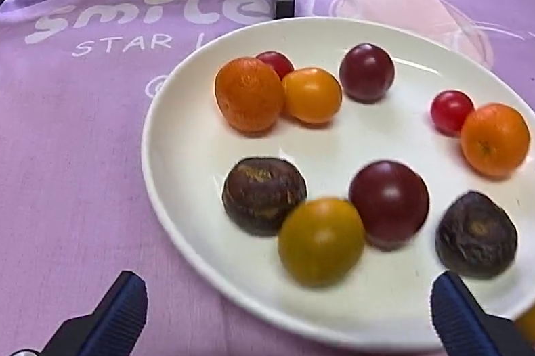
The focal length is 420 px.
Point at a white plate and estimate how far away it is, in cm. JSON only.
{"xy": [378, 310], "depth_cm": 18.3}
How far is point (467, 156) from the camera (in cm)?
24.0
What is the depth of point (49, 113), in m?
0.260
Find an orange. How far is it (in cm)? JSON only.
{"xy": [250, 97], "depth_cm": 23.2}
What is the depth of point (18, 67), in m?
0.292
